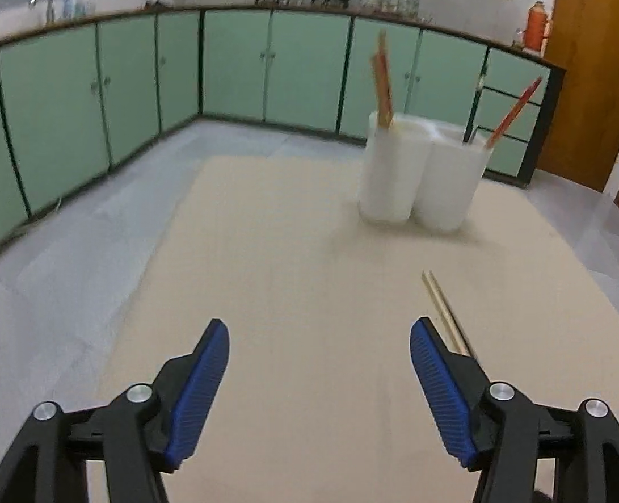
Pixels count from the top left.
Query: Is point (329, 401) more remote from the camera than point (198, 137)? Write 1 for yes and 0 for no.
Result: 0
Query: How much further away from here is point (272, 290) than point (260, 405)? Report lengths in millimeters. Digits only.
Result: 93
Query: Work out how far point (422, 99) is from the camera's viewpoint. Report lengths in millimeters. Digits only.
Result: 1676
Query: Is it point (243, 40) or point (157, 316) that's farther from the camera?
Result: point (243, 40)
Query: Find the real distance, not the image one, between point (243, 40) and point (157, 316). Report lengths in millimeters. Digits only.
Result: 1965
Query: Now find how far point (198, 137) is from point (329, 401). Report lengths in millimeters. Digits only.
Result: 1968
